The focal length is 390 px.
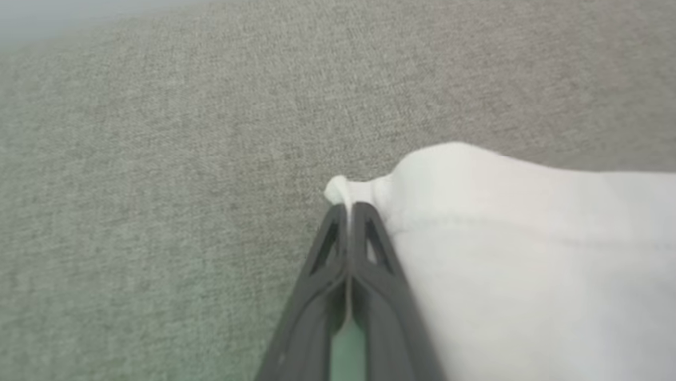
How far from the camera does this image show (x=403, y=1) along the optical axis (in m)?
0.160

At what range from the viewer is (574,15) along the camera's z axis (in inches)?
5.87

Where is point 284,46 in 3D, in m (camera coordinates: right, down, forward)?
(-0.021, -0.055, 0.151)

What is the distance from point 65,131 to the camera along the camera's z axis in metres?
0.135

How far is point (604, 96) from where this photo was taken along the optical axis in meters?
0.127

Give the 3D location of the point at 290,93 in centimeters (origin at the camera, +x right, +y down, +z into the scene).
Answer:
(-1.7, -3.4, 13.8)

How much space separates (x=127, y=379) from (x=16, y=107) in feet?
0.378

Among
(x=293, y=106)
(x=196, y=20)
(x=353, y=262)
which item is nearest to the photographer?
(x=353, y=262)

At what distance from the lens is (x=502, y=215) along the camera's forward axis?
4.24 inches

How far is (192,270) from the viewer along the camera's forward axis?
0.107m

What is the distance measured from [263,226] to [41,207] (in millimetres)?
72

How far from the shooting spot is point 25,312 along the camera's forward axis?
10.3cm

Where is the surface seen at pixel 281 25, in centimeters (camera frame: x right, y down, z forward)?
(-2.2, -6.6, 15.7)

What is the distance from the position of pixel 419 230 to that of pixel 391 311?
3.6 cm

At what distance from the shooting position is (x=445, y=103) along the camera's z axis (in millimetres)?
131

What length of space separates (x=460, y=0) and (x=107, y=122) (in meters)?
0.143

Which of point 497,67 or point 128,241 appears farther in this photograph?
point 497,67

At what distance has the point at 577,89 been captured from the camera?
13.0 centimetres

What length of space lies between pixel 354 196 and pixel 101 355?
0.079 metres

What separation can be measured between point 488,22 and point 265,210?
0.112 meters

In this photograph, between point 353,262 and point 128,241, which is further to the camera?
point 128,241

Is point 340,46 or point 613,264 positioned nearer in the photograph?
point 613,264

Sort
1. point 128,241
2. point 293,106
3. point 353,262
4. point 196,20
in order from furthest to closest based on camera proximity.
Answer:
point 196,20
point 293,106
point 128,241
point 353,262
